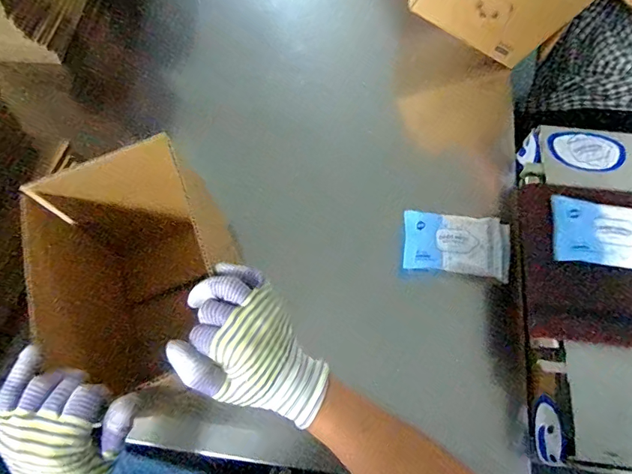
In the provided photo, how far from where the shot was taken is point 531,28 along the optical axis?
0.680 metres

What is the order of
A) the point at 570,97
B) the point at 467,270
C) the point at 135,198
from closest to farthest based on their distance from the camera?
the point at 135,198
the point at 467,270
the point at 570,97

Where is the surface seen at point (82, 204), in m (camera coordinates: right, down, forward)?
(-0.262, -0.036, 0.484)

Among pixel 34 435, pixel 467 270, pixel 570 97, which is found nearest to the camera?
pixel 34 435

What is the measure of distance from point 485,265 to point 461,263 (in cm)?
3.3

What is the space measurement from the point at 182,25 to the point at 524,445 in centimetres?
111.3

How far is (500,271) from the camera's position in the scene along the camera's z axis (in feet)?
1.860

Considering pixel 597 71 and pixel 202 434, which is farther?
pixel 597 71

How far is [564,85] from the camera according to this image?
2.728ft

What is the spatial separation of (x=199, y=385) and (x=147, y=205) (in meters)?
0.266

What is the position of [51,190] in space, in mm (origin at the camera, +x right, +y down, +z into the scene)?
(-273, -48, 446)

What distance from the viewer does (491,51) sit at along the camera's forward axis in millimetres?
726

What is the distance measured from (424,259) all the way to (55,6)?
0.816 m

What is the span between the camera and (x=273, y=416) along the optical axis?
0.517 m

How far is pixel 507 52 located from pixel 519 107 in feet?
0.439

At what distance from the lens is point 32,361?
0.351 meters

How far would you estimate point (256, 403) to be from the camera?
35.5 cm

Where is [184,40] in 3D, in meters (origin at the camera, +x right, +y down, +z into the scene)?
(-0.326, -0.487, 1.060)

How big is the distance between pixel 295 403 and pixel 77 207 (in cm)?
32.8

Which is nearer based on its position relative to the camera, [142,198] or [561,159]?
[142,198]

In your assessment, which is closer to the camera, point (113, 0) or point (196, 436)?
point (196, 436)

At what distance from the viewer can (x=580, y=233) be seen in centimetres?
50.2

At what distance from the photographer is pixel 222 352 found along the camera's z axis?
0.340m
